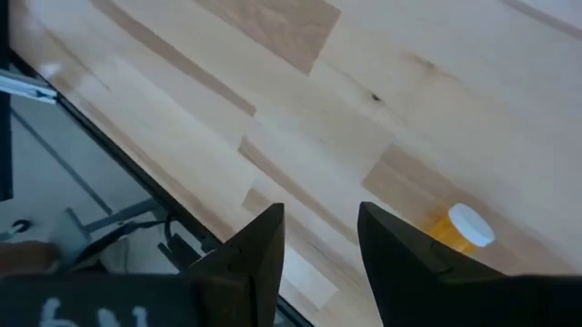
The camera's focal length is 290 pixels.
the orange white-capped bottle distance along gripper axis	4.7 cm
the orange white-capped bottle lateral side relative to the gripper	Right
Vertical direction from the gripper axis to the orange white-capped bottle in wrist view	Down
